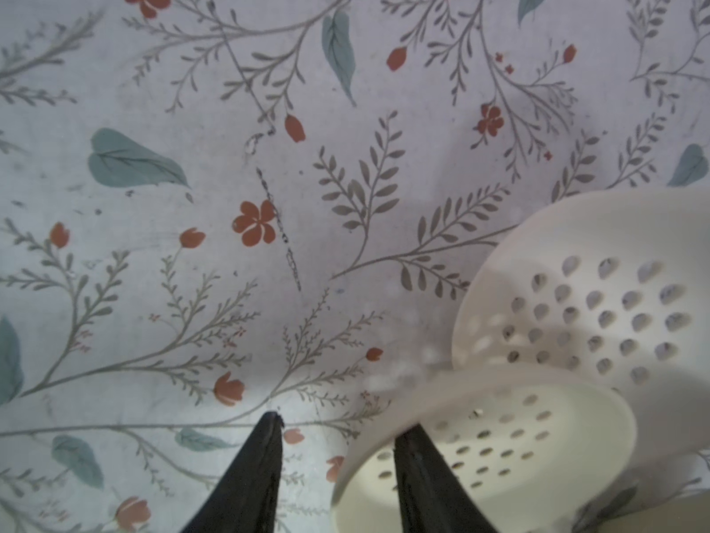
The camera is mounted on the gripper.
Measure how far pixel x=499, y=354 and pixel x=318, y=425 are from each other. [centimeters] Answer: 8.0 cm
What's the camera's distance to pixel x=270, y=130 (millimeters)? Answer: 111 mm
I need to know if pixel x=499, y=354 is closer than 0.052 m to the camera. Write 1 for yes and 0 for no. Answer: 0
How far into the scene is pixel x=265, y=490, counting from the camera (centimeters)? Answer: 7.8 cm
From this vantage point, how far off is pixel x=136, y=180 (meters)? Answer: 0.101 m
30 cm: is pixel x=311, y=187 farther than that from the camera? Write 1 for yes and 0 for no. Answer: 0
